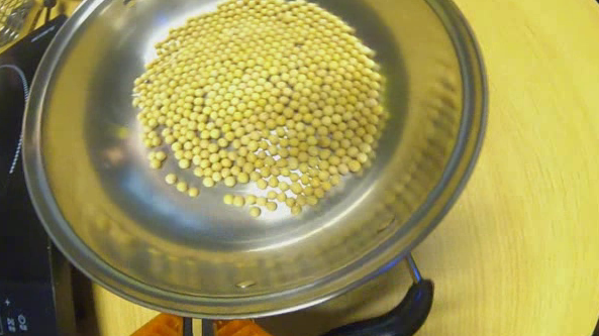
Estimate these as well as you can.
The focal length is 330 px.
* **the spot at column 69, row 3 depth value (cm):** 30.8
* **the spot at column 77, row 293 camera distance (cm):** 19.3
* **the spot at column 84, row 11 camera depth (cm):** 17.2
